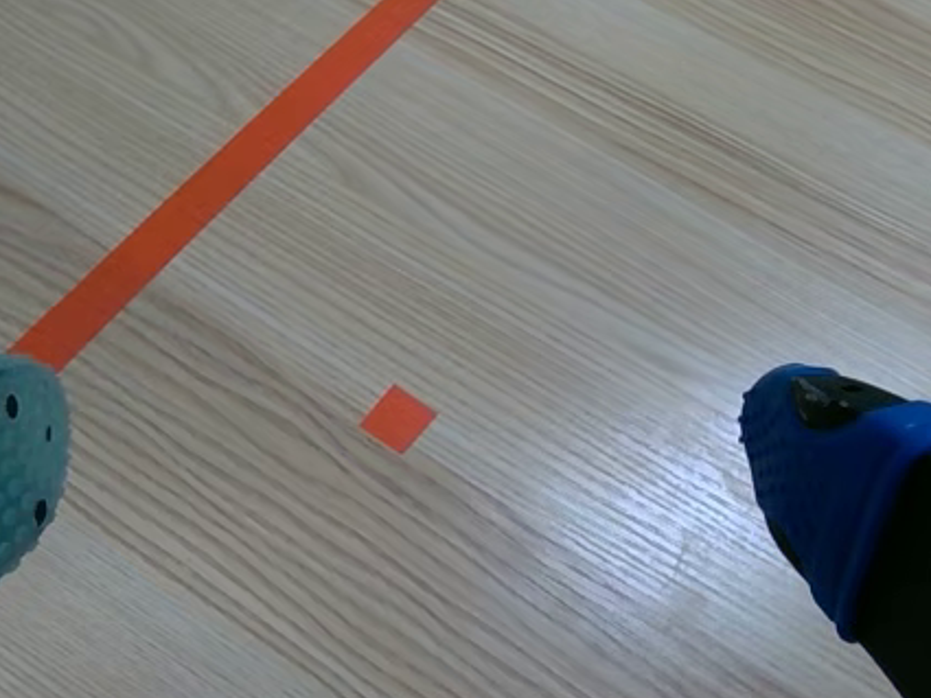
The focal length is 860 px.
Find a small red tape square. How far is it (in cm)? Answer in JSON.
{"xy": [399, 416], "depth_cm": 30.5}
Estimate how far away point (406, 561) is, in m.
0.28
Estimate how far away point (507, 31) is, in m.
0.39
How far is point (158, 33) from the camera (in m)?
0.37
